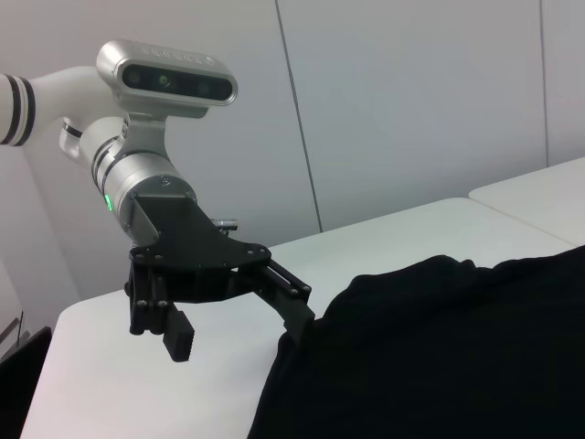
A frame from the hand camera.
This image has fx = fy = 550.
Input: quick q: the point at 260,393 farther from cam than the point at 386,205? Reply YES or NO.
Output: NO.
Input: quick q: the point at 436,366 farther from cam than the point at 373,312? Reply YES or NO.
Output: NO.
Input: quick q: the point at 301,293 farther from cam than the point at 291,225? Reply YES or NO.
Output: NO.
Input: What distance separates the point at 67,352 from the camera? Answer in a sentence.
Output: I'd estimate 61.7 centimeters.
